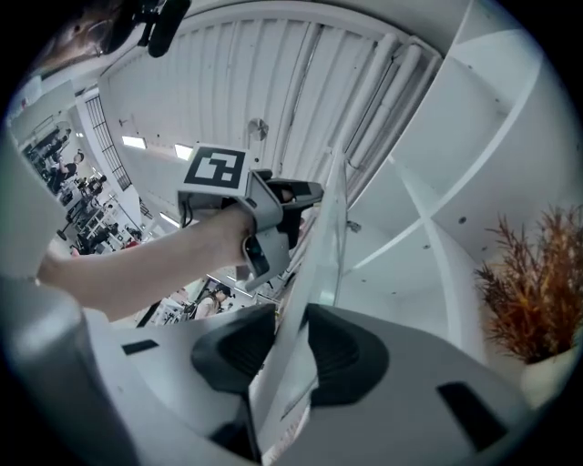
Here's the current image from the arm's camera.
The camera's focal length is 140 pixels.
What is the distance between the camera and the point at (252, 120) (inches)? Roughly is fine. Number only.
35

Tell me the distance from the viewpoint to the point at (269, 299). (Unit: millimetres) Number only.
2801

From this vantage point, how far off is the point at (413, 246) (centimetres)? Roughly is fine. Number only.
21

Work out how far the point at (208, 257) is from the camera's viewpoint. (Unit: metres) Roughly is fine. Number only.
0.12

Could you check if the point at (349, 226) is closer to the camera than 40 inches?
Yes

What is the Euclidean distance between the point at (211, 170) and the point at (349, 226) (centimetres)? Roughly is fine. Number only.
50

